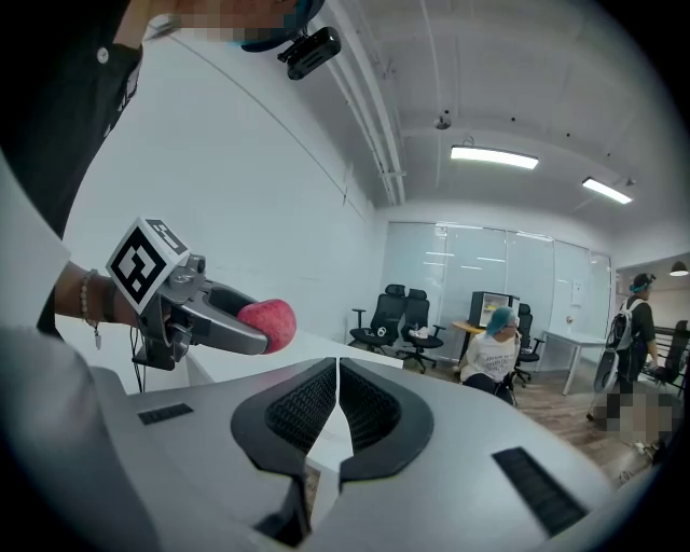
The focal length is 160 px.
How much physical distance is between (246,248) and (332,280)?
1.059 meters

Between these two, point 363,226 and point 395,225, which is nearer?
point 363,226

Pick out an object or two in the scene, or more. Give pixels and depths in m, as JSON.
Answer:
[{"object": "apple", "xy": [270, 321], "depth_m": 0.165}]

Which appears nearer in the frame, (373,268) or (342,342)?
(342,342)

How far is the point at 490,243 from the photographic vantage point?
2.188 meters

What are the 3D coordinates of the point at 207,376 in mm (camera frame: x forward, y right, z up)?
(337, -393, -289)

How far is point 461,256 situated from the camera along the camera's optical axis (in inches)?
93.78

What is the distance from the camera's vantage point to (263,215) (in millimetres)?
946

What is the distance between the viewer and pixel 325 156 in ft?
4.617

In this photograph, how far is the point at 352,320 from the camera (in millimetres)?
2437

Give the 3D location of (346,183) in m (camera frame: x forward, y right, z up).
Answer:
(1.849, 0.017, 1.133)

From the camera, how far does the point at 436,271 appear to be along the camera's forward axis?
8.345ft

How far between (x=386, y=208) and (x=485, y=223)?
1812 mm

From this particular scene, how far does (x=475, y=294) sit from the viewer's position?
1882 mm

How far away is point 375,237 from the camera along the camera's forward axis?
2935 millimetres

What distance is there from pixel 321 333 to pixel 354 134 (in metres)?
2.651

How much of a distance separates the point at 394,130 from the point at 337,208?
113.3cm
